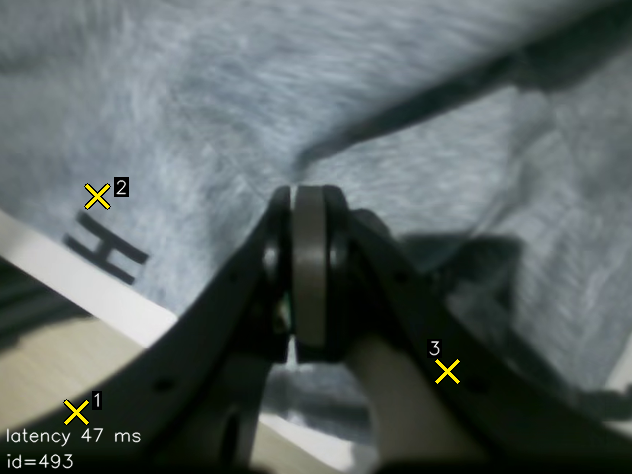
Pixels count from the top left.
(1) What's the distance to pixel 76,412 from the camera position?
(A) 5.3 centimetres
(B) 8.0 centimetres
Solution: A
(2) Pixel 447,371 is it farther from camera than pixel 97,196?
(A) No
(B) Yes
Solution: A
